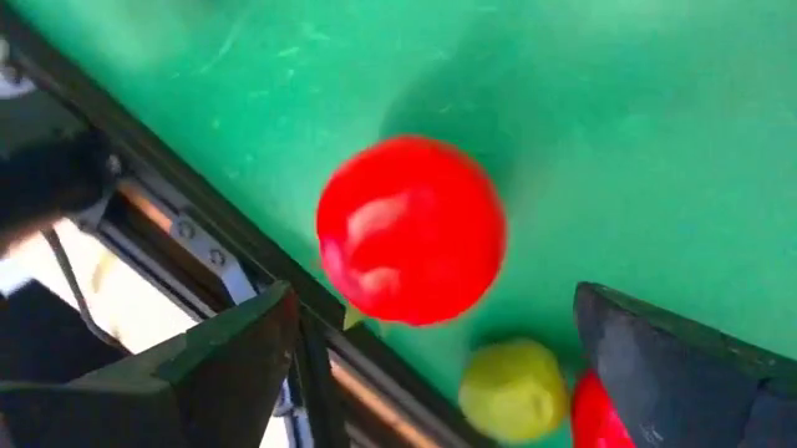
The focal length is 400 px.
Where does the red tomato at [411, 230] sit laterally compared with the fingertips?
Answer: 0.7cm to the left
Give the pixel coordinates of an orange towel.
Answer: I don't see any orange towel in this image.
